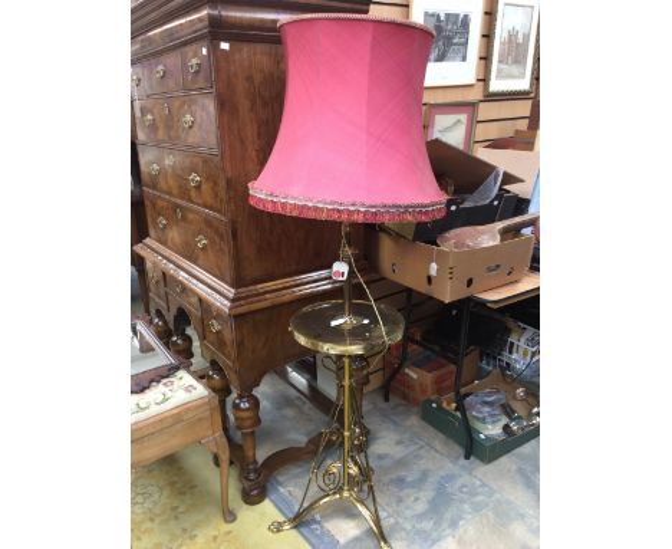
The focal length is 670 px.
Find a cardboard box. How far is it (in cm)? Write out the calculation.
Location: (448, 265)
Opposite edges: (366, 259), (527, 269)
Size in the image = √((527 − 366)² + (269 − 259)²) = 161 px
Physical size ≈ 47.2 cm
Distance from the camera = focal length × physical size ÷ size in the image = 670 × 47.2 ÷ 161 = 196.4 cm
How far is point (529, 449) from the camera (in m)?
2.19
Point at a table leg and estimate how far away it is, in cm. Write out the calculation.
Location: (460, 375)
Opposite edges: (463, 301), (465, 459)
Size in the image = √((465 − 463)² + (459 − 301)²) = 158 px
Physical size ≈ 48.6 cm
Distance from the camera = focal length × physical size ÷ size in the image = 670 × 48.6 ÷ 158 = 206.1 cm
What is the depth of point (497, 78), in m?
2.64
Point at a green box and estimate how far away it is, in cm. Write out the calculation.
Location: (480, 440)
Opposite edges: (421, 413), (517, 447)
Size in the image = √((517 − 421)² + (447 − 413)²) = 102 px
Physical size ≈ 33.8 cm
Distance from the camera = focal length × physical size ÷ size in the image = 670 × 33.8 ÷ 102 = 222.0 cm
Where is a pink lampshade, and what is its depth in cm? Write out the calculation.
Location: (352, 124)
Opposite edges: (348, 220), (356, 16)
Size in the image = √((356 − 348)² + (220 − 16)²) = 204 px
Physical size ≈ 41.5 cm
Distance from the camera = focal length × physical size ÷ size in the image = 670 × 41.5 ÷ 204 = 136.3 cm
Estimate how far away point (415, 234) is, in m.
1.94
